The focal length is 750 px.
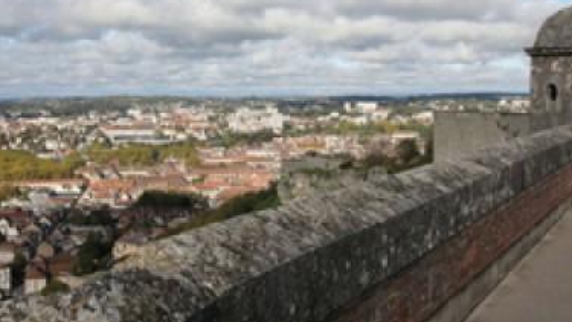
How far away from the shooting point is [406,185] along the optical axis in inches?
157

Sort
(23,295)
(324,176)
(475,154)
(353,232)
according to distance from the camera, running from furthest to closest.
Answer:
(324,176), (475,154), (353,232), (23,295)

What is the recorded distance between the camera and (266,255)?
2.53m

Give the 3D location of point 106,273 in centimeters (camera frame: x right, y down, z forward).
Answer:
(-49, 31, 202)

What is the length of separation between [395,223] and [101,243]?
83.5 feet

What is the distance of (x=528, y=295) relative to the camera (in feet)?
17.0

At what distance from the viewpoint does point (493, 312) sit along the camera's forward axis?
4.81 metres

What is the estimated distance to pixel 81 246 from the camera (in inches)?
1040

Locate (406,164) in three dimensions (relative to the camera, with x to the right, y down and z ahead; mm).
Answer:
(5481, 130, 34167)

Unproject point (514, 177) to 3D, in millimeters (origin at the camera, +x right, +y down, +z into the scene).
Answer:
(1767, 128, 5827)

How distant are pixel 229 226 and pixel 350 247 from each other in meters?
0.65

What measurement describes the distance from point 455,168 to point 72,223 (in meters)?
37.5

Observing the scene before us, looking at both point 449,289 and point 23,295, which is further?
point 449,289

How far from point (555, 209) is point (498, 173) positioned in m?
2.68

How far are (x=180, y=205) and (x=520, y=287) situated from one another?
154ft

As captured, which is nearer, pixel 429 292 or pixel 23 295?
pixel 23 295

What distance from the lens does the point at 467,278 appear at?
4.68m

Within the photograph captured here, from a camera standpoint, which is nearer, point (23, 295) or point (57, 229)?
point (23, 295)

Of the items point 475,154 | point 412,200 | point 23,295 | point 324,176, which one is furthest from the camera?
point 324,176

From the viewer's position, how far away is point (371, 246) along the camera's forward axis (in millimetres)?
3242

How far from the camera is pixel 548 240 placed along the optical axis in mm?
6868

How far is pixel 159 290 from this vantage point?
2.04 meters

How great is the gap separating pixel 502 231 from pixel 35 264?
19823 mm
